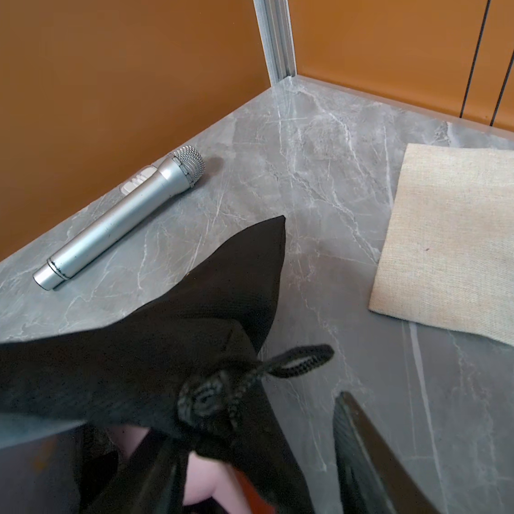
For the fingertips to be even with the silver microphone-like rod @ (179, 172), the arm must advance 31.5 cm.
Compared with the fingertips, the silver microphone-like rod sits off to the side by 10.8 cm left.
